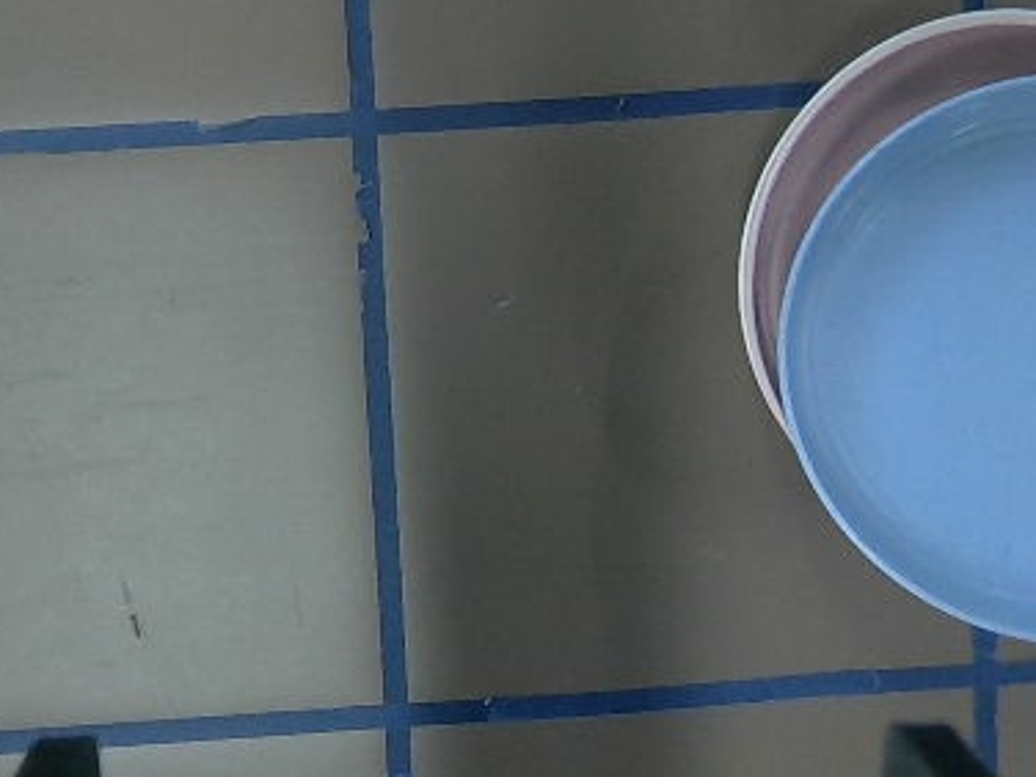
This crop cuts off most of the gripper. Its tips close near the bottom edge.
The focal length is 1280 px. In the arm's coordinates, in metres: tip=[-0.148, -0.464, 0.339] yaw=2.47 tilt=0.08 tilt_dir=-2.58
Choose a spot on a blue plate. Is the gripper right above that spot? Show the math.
Blue plate: pixel (1023, 301)
Where the gripper would land: (401, 411)
Error right in the picture ≈ 0.249 m
Error up in the picture ≈ 0.038 m
Picture right, in the arm's axes = (cos(yaw), sin(yaw)) = (cos(2.47), sin(2.47)) = (-0.783, 0.622)
Picture up, in the arm's axes = (-sin(yaw), cos(yaw)) = (-0.622, -0.783)
Move = error right · picture right + error up · picture up = 0.249 · (-0.783, 0.622) + 0.038 · (-0.622, -0.783) = (-0.219, 0.125) m
Target = tip + move = (-0.148, -0.464) + (-0.219, 0.125) = (-0.367, -0.339) m
Length of the move = √((-0.219)² + 0.125²) = 0.252 m
Lined up (within 0.02 m)? 0.252 ≥ 0.02, so no
